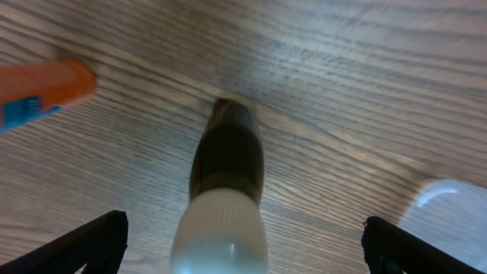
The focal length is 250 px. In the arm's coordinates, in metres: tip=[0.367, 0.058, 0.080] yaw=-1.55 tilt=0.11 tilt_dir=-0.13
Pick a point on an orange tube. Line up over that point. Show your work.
Orange tube: pixel (42, 87)
Where the gripper would land: (241, 144)
Error right in the image ≈ -0.095 m
Error up in the image ≈ 0.047 m
Image right, in the arm's axes = (cos(yaw), sin(yaw)) = (cos(-1.55), sin(-1.55)) = (0.021, -1.000)
Image up, in the arm's axes = (-sin(yaw), cos(yaw)) = (1.000, 0.021)
Move = error right × image right + error up × image up = -0.095 × (0.021, -1.000) + 0.047 × (1.000, 0.021) = (0.045, 0.096) m
Target = tip + move = (0.367, 0.058) + (0.045, 0.096) = (0.412, 0.154) m
Distance to move = √(0.045² + 0.096²) = 0.106 m
Lined up before the move (within 0.02 m)? 0.106 ≥ 0.02, so no
